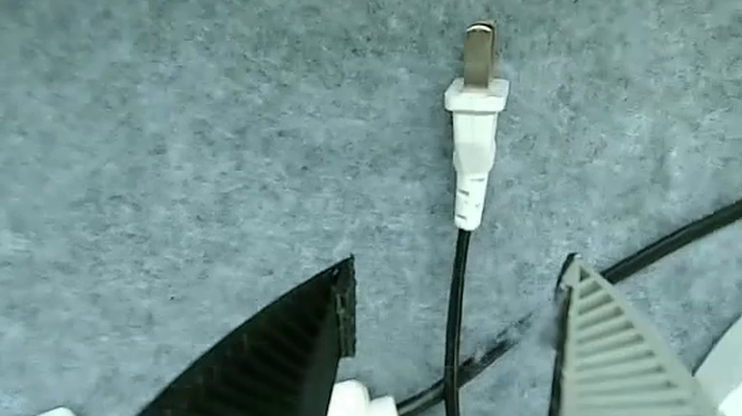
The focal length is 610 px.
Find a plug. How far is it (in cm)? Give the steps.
Pixel: (476, 96)
Edge pixels: (455, 196), (490, 25)
Apparent span = sqrt((490 - 455)**2 + (196 - 25)**2) = 175 px
Actual span ~ 4.6 cm
Distance = focal length * actual span / apparent span = 610 * 4.6 / 175 = 16.0 cm
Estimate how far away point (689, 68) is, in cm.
16.3
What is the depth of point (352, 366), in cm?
19.0
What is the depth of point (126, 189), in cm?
17.3
